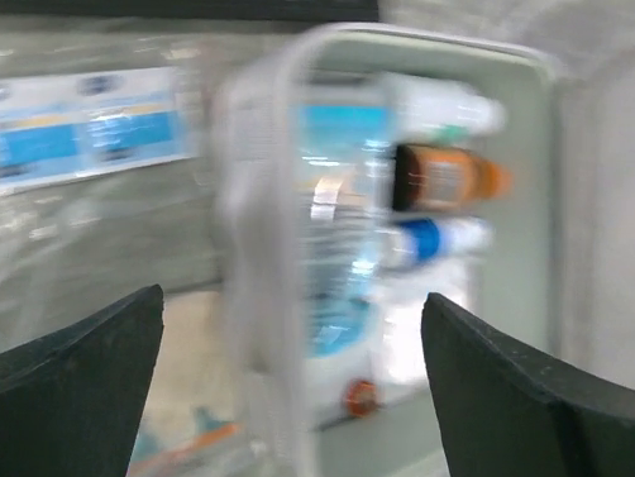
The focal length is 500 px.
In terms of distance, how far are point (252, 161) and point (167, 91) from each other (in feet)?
0.233

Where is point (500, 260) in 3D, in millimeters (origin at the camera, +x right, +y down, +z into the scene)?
(144, 17, 392)

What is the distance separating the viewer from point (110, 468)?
11.1 cm

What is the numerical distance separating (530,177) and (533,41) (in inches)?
6.71

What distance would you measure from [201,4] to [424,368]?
285mm

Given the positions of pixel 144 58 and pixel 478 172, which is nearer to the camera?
pixel 144 58

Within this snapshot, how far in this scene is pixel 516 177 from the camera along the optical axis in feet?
1.209

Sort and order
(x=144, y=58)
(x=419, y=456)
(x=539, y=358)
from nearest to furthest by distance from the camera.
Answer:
1. (x=539, y=358)
2. (x=144, y=58)
3. (x=419, y=456)

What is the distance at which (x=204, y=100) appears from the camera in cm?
28.6

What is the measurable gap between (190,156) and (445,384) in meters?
0.209

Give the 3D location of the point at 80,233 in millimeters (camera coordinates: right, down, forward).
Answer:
(-124, -3, 256)

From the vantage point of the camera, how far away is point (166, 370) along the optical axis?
287mm

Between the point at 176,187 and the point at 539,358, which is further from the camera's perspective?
the point at 176,187

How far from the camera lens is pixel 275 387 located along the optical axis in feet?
0.848

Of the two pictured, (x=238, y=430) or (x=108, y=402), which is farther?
(x=238, y=430)

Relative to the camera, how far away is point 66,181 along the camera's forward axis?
0.250m

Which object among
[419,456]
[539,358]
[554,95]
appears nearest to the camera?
[539,358]

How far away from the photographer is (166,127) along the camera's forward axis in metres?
0.271

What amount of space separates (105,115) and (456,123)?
21.7cm

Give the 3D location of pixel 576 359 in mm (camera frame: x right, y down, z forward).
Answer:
(179, 84, 343)

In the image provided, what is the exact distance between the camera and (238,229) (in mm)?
271

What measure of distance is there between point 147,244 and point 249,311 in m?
0.068

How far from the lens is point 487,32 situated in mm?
417
